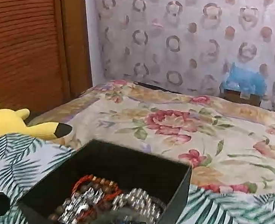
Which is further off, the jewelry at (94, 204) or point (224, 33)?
Point (224, 33)

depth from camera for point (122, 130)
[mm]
Roughly 1035 mm

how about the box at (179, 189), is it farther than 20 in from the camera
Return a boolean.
False

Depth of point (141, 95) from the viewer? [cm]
Roughly 140.9 cm

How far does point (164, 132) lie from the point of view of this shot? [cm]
Roughly 101.0 cm

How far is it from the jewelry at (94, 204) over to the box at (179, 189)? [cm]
Roughly 9.9 cm

